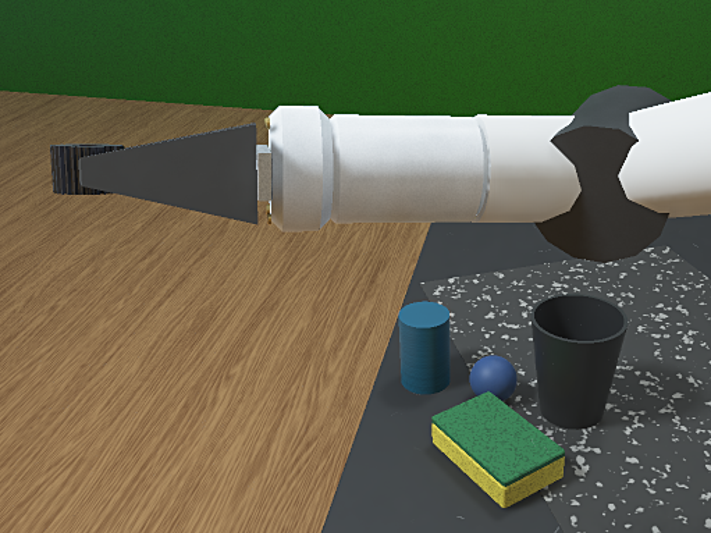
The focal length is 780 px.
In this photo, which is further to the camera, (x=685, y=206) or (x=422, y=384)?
(x=422, y=384)

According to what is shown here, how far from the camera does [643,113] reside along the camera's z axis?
341 millimetres

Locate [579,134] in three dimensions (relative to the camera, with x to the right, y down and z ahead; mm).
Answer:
(99, -59, 343)

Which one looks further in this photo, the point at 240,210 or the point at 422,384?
the point at 422,384

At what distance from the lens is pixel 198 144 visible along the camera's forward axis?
1.054ft

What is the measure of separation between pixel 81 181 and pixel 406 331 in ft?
1.372

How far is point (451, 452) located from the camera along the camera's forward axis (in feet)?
2.089

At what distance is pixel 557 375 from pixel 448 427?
10.0cm

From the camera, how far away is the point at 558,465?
604mm

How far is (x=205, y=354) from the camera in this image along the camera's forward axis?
216.4 cm

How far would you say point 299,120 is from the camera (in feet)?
1.109

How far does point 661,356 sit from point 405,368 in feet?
0.835

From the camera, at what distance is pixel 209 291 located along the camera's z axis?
2.485 m

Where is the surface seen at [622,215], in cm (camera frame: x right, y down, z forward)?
(12.1, -2.3, 34.9)

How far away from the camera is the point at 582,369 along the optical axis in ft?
2.057

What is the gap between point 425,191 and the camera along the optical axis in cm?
34.5

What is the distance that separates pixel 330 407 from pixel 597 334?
4.256 feet

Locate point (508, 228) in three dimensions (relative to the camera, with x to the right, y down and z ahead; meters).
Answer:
(0.205, -0.050, 1.037)

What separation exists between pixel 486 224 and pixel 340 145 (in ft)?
2.421

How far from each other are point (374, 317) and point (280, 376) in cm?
36.8
